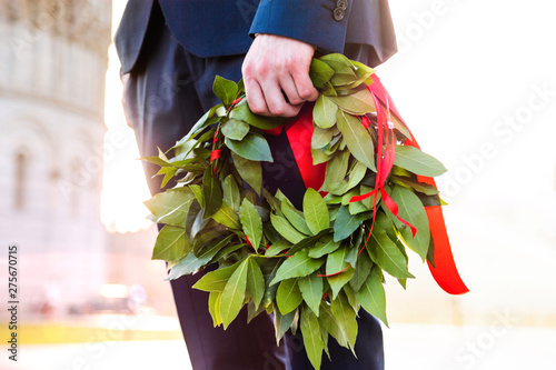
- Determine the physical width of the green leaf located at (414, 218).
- About 37 millimeters across.
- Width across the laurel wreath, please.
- Probably around 358 millimeters.
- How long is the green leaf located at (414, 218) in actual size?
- About 89 millimeters.
